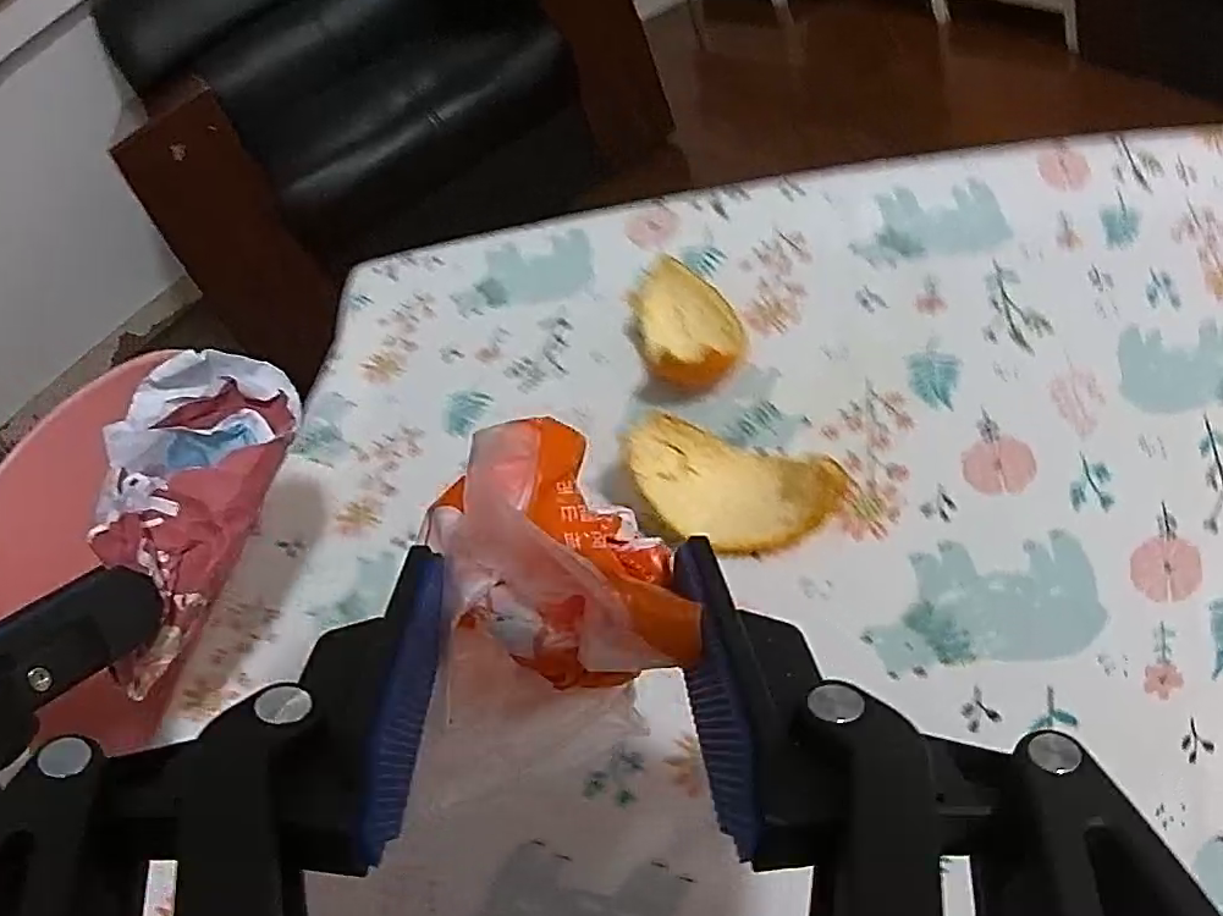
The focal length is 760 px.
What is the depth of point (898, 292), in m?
0.257
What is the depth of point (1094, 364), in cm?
20.1
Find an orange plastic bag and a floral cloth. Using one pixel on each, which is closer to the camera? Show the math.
Orange plastic bag: pixel (556, 575), depth ≈ 10.9 cm
Floral cloth: pixel (1188, 465), depth ≈ 16.2 cm
Compare the depths: 10.9 < 16.2
Closer: orange plastic bag
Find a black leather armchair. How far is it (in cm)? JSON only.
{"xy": [353, 73], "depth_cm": 142.5}
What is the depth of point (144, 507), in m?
0.167
